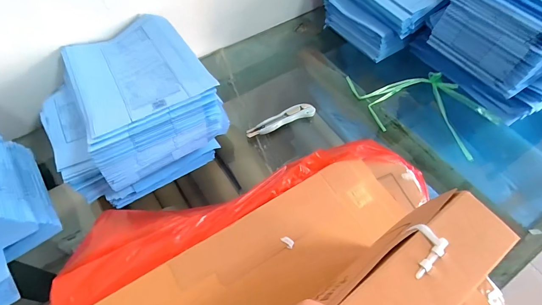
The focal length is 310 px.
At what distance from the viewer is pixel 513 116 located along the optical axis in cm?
71.1

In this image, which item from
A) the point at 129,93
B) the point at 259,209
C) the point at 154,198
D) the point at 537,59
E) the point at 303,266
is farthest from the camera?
the point at 154,198

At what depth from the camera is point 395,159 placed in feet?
1.788

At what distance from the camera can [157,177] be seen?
0.596 meters

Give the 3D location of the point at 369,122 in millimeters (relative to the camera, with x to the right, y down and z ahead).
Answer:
(240, -73, 767)

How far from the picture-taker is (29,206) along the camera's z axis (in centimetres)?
52.0

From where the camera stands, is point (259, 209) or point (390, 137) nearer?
point (259, 209)

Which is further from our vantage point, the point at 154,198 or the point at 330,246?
the point at 154,198

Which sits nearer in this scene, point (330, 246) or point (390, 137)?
point (330, 246)

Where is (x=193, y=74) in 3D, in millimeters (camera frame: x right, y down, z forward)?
(-135, -135, 549)

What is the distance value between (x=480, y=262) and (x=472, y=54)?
2.011ft

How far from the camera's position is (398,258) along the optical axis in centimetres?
23.5

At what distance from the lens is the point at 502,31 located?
0.629 meters

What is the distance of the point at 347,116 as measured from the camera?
0.815 metres

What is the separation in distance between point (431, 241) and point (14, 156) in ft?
2.272

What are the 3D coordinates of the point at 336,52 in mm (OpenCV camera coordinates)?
(241, -366, 1149)

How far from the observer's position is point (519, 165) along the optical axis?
0.904 meters

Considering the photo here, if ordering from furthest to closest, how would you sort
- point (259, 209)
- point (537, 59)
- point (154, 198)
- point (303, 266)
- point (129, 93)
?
point (154, 198), point (537, 59), point (129, 93), point (259, 209), point (303, 266)

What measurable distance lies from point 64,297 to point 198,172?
525 mm

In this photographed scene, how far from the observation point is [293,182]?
1.687ft

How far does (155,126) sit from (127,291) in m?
0.239

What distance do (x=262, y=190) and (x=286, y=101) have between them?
0.731 metres

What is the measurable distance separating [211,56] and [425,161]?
0.595 metres
